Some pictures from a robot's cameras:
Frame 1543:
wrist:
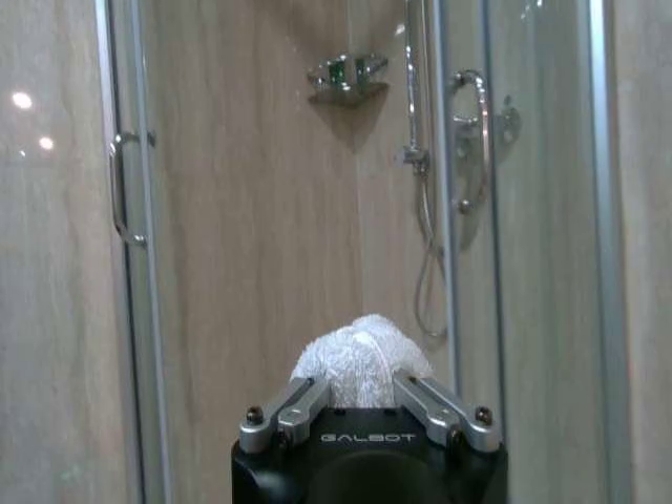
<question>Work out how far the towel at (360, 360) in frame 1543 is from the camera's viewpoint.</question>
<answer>175 mm</answer>
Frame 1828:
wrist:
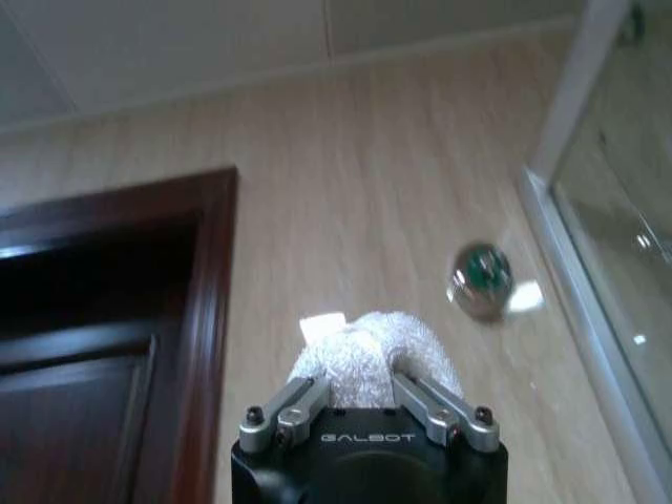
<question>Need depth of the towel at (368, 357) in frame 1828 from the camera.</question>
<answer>174 mm</answer>
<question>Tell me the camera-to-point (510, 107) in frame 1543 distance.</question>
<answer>861 mm</answer>
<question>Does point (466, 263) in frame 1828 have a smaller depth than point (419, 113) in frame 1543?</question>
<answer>yes</answer>
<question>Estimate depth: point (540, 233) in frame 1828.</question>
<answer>526 mm</answer>
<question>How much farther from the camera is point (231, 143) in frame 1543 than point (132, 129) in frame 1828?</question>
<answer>399 mm</answer>
